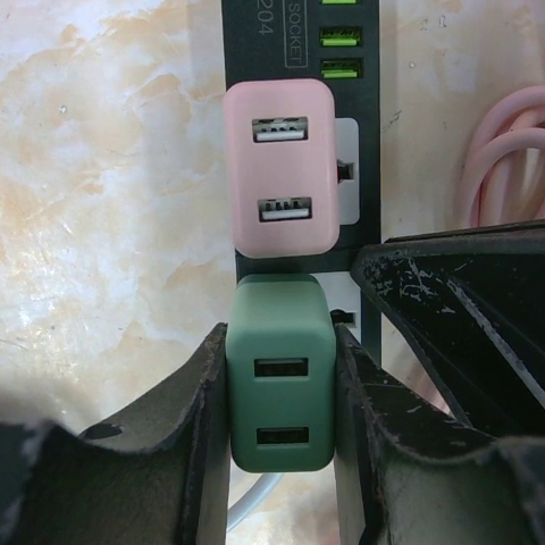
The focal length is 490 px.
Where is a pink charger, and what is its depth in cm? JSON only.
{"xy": [277, 112], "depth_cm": 10.9}
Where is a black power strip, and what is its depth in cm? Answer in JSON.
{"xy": [291, 39], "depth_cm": 14.8}
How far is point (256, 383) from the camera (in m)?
0.112
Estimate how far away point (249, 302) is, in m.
0.125
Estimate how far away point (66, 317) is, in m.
0.189
